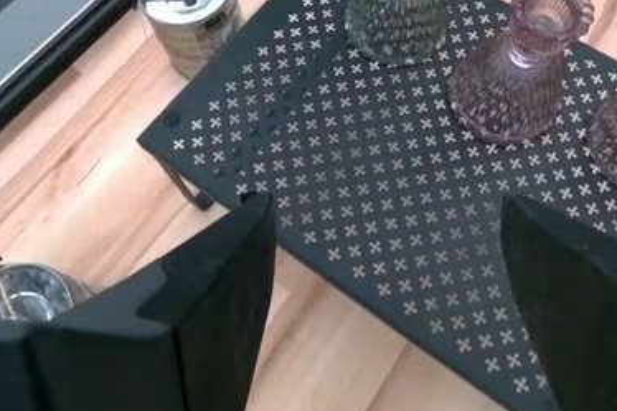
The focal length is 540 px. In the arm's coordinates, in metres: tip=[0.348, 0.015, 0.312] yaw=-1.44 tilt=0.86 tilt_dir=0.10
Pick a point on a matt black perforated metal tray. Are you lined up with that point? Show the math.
Matt black perforated metal tray: at (315, 126)
Where the gripper would land if lowered vertically: (343, 368)
Error right in the picture ~ -0.021 m
Error up in the picture ~ 0.121 m
Picture right, in the arm's axes = (cos(yaw), sin(yaw)) = (cos(-1.44), sin(-1.44)) = (0.130, -0.991)
Picture up, in the arm's axes = (-sin(yaw), cos(yaw)) = (0.991, 0.130)
Move = error right * picture right + error up * picture up = -0.021 * (0.130, -0.991) + 0.121 * (0.991, 0.130) = (0.117, 0.037) m
Target = tip + move = (0.348, 0.015) + (0.117, 0.037) = (0.465, 0.052) m
Length of the move = sqrt(0.117**2 + 0.037**2) = 0.123 m
Lined up (within 0.02 m)? 0.123 >= 0.02, so no
